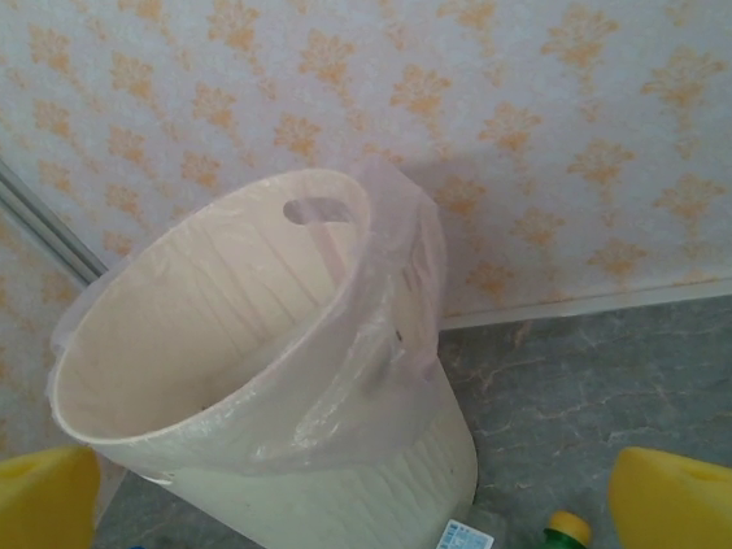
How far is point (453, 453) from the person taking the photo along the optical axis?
427 millimetres

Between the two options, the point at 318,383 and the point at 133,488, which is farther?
the point at 133,488

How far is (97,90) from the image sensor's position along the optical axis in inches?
22.16

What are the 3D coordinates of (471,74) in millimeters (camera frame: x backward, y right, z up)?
(-467, 97, 183)

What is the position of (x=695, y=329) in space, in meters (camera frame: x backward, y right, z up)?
(-0.505, 0.326, -0.054)

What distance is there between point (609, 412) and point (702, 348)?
0.109 m

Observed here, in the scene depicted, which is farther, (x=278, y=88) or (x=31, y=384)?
(x=31, y=384)

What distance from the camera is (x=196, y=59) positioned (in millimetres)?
513

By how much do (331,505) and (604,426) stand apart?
27.9 cm

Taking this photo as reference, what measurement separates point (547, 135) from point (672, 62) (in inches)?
4.42

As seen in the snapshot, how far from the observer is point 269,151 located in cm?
57.3

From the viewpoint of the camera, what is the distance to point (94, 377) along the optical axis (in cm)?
38.4

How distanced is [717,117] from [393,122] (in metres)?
0.286

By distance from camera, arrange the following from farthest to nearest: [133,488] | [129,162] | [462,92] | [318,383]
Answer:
[133,488] > [129,162] > [462,92] > [318,383]

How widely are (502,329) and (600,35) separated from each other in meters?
0.323

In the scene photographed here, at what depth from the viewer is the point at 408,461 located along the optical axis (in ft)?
1.193

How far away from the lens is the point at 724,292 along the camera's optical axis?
0.525 meters

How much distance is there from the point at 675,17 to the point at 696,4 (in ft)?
0.047

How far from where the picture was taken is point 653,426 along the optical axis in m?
0.453

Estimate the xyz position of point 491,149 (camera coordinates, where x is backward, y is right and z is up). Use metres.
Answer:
(-0.514, 0.126, 0.125)

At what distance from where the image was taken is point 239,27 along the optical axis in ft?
1.580

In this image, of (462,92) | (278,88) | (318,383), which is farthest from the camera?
(278,88)

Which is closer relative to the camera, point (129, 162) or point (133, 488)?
point (129, 162)
